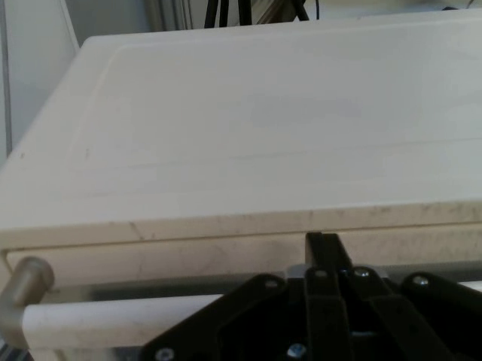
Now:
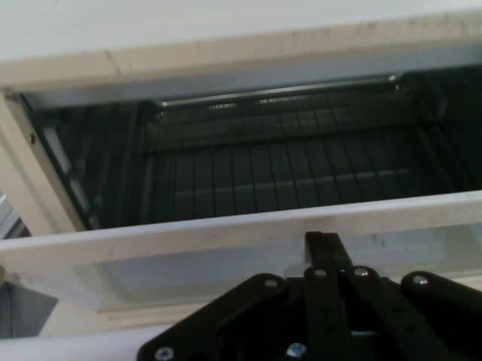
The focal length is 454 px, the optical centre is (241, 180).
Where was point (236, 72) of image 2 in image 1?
[254, 242]
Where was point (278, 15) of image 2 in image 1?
[295, 191]
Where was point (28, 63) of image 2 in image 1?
[56, 230]
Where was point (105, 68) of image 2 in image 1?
[128, 235]
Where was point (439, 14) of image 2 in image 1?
[451, 203]
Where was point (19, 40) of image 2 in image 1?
[50, 202]
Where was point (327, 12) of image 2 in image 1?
[343, 191]
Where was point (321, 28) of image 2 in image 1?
[337, 210]
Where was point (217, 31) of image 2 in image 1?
[237, 206]
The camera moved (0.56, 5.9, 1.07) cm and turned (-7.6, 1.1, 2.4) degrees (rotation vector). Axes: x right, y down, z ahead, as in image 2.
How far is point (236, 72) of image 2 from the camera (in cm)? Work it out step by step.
Same point in image 1: (254, 242)
Lens distortion: small
Corrected for the turn = (254, 242) rotated by (7.6, -1.1, -2.4) degrees = (246, 181)
Disparity in y = 181 − 72 = 109 px
Pixels from centre = 181 − 180 = 1 px
Depth = (focal length × move down − pixels from centre × move ahead) / disparity = (454 × 5.9 − 1 × 1.07) / 109 = (2678.6 − 1.07) / 109 = 2677.53 / 109 = 24.6 cm
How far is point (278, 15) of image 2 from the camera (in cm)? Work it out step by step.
Same point in image 1: (295, 191)
Lens distortion: small
Corrected for the turn = (295, 191) rotated by (7.6, -1.1, -2.4) degrees = (286, 129)
Disparity in y = 129 − 15 = 114 px
Pixels from centre = 129 − 180 = -51 px
Depth = (focal length × move down − pixels from centre × move ahead) / disparity = (454 × 5.9 − (-51) × 1.07) / 114 = (2678.6 − (-54.57)) / 114 = 2733.17 / 114 = 24.0 cm
